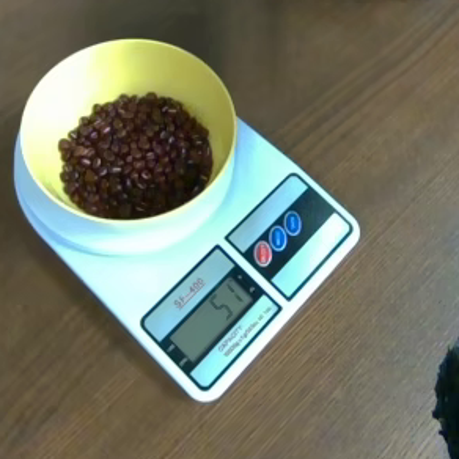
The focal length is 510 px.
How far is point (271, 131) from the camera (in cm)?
38.5
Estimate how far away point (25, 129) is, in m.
0.283
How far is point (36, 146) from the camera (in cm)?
29.3
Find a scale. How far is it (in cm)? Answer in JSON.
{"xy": [203, 297], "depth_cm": 30.8}
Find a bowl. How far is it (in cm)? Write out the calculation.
Position in the image: (123, 66)
Edge pixels: (128, 40), (128, 252)
Size in the image = 252 - 40 = 212 px
True size ≈ 12.8 cm
Depth = focal length * true size / size in the image = 510 * 12.8 / 212 = 30.8 cm
